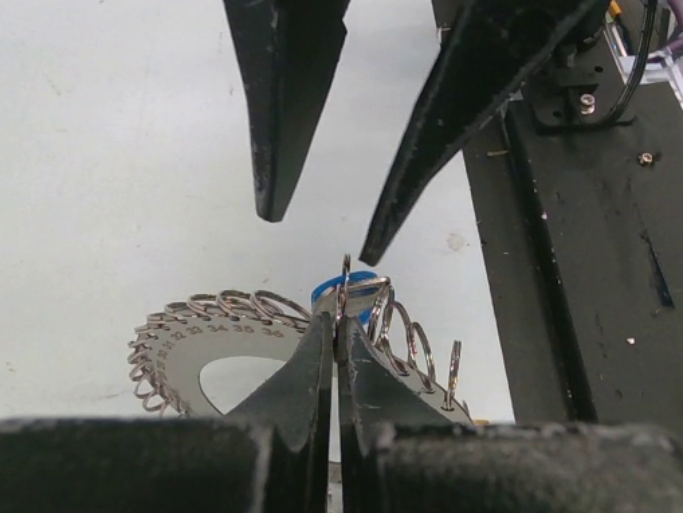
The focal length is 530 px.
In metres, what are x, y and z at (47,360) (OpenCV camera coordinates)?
(-0.173, 0.061, 0.304)

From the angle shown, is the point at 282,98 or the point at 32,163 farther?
the point at 32,163

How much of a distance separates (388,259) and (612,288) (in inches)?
5.30

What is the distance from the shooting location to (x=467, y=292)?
1.040 ft

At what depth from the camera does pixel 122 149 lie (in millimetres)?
375

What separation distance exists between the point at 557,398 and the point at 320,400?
0.243 m

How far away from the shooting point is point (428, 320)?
12.15 inches

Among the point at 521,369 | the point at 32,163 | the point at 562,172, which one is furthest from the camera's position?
the point at 32,163

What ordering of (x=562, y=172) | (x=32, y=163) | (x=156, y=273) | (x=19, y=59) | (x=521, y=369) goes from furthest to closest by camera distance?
(x=19, y=59) → (x=32, y=163) → (x=562, y=172) → (x=156, y=273) → (x=521, y=369)

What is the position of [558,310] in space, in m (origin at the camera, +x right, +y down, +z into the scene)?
(0.130, 0.032, 0.311)

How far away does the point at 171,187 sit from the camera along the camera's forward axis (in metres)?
0.358

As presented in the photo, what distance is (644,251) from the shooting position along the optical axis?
1.051ft

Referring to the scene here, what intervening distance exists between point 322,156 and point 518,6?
0.927 feet

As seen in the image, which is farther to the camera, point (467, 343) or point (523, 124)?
point (523, 124)

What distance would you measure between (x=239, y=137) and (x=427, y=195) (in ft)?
0.458

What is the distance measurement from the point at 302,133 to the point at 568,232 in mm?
242

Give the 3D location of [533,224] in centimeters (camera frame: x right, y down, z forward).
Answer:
(12.6, -2.1, 34.4)

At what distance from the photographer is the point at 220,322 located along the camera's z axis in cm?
18.2

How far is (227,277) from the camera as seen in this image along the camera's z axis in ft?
1.066

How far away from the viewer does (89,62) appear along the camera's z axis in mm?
418

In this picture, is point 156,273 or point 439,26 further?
point 439,26

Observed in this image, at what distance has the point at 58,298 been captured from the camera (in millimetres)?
322

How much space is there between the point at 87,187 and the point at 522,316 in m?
0.300
